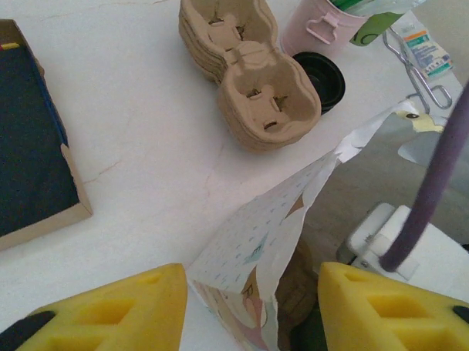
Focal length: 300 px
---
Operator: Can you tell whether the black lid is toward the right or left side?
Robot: right
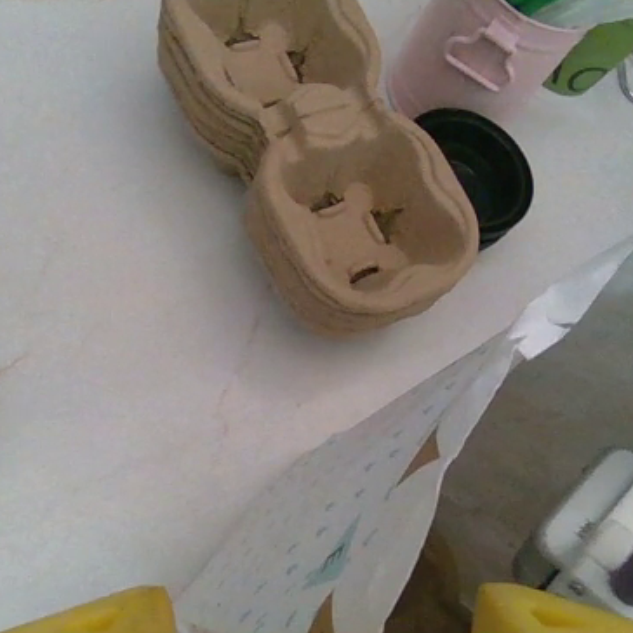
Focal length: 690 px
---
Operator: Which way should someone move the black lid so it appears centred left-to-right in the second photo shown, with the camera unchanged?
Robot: left
